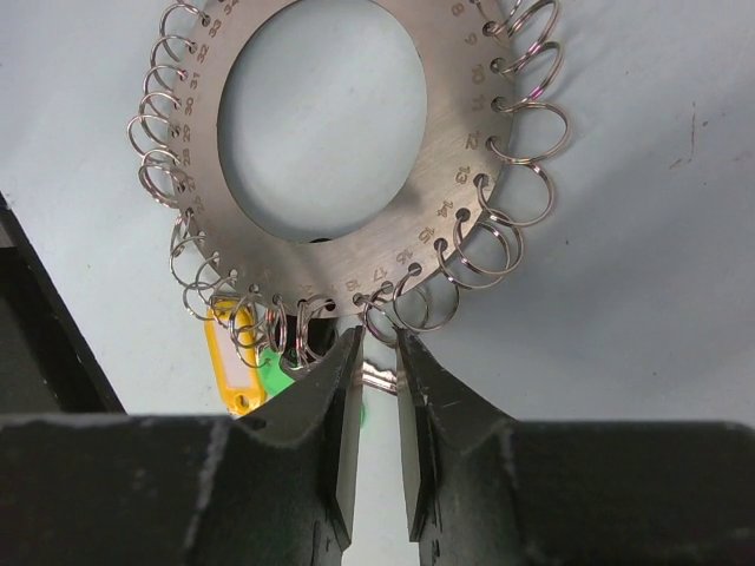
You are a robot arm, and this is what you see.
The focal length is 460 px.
remaining gripper advance to the yellow tag at <230, 360>: 2 cm
the yellow tag at <230, 360> left/right of gripper: left
depth at the silver key shaft at <380, 379>: 17 cm
